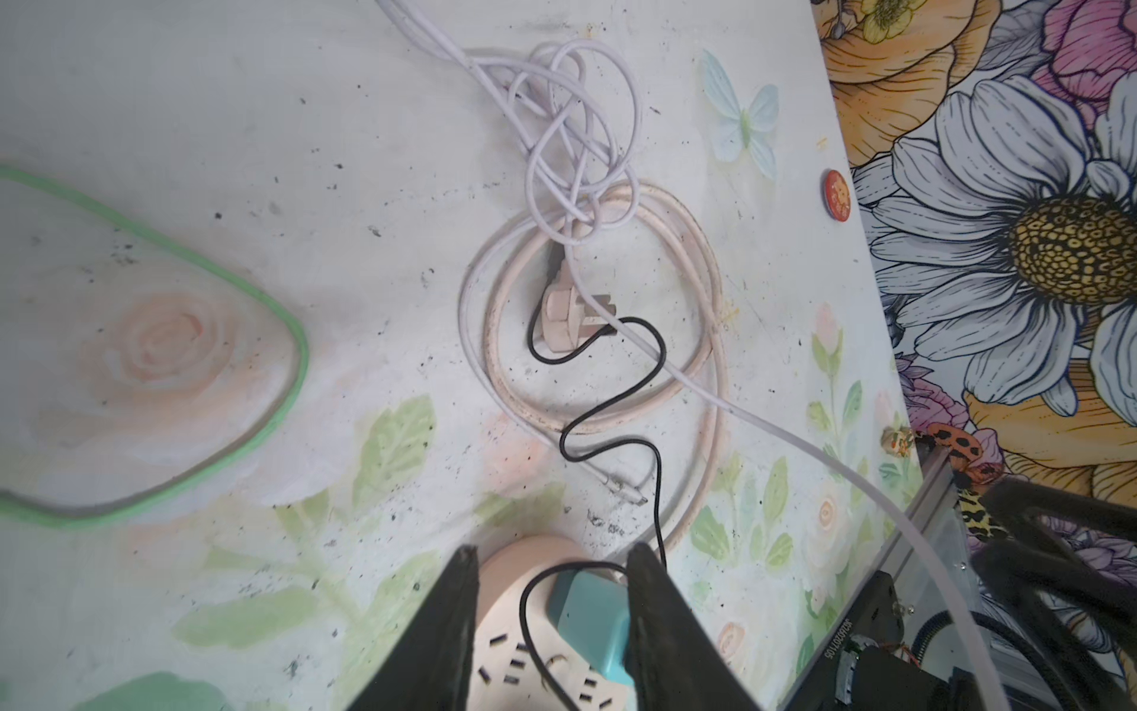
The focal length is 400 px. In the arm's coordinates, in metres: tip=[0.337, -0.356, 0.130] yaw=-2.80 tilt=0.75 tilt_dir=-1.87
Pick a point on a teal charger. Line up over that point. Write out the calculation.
Teal charger: pixel (590, 615)
Going straight down, the gripper lands at: (434, 478)
Gap right in the image ≈ 0.053 m
Gap up in the image ≈ -0.048 m
Image right, in the arm's axes = (cos(yaw), sin(yaw)) = (cos(-2.80), sin(-2.80)) = (-0.942, -0.335)
Image up, in the arm's axes = (-sin(yaw), cos(yaw)) = (0.335, -0.942)
Move = gap right * image right + gap up * image up = 0.053 * (-0.942, -0.335) + (-0.048) * (0.335, -0.942) = (-0.066, 0.027) m
New position = tip + move = (0.337, -0.356) + (-0.066, 0.027) = (0.271, -0.329) m
Distance to move = sqrt((-0.066)^2 + 0.027^2) = 0.071 m
Lined up before the move (within 0.02 m)? 0.071 >= 0.02, so no
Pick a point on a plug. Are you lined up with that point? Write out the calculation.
Plug: pixel (570, 319)
Going straight down, the gripper lands at: (434, 478)
Gap right in the image ≈ 0.059 m
Gap up in the image ≈ 0.073 m
Image right, in the arm's axes = (cos(yaw), sin(yaw)) = (cos(-2.80), sin(-2.80)) = (-0.942, -0.335)
Image up, in the arm's axes = (-sin(yaw), cos(yaw)) = (0.335, -0.942)
Move = gap right * image right + gap up * image up = 0.059 * (-0.942, -0.335) + 0.073 * (0.335, -0.942) = (-0.031, -0.089) m
New position = tip + move = (0.337, -0.356) + (-0.031, -0.089) = (0.306, -0.445) m
Distance to move = sqrt((-0.031)^2 + (-0.089)^2) = 0.094 m
Lined up (within 0.02 m)? 0.094 >= 0.02, so no
